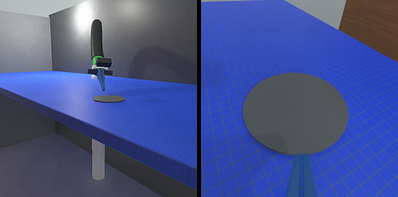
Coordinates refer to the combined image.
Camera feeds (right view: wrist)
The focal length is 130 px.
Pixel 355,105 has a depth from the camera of 0.145m.
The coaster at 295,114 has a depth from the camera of 0.126m.
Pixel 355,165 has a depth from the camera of 0.102m.
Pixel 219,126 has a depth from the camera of 0.116m.
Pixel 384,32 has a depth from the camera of 0.513m.
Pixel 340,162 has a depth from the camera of 0.102m.
